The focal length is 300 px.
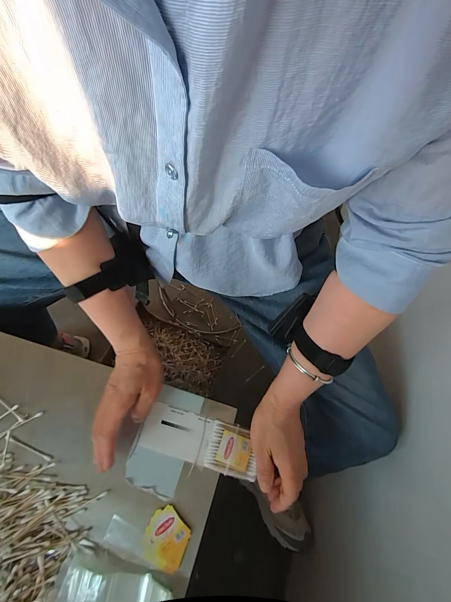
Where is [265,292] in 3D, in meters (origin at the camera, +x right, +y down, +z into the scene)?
(0.057, -0.013, 0.428)

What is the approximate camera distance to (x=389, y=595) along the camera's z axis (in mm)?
667

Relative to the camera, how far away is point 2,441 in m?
0.409

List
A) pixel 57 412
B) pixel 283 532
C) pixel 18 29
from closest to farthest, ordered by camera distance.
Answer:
pixel 18 29, pixel 57 412, pixel 283 532

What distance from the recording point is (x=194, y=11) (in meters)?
0.122

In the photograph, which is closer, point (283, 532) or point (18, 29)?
point (18, 29)

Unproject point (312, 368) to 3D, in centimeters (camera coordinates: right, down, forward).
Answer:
(10.0, 7.7, 33.9)

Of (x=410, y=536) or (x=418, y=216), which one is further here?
(x=410, y=536)

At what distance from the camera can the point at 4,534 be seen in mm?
360

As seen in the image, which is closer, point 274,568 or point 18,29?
point 18,29

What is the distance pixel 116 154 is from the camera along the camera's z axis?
199 millimetres

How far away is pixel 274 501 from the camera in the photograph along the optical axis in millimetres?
376

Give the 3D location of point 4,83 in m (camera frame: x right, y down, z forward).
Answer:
(-0.134, -0.131, 0.180)

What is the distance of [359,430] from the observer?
16.88 inches

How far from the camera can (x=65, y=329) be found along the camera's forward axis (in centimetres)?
85.8

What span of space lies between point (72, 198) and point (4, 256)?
250 millimetres

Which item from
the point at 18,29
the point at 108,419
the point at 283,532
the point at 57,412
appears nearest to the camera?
the point at 18,29

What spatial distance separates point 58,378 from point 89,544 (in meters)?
0.219

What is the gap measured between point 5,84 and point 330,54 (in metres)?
0.189

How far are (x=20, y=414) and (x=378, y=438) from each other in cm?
50.8

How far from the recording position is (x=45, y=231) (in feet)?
0.997

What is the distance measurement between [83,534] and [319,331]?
0.389 m

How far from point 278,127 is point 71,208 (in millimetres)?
236
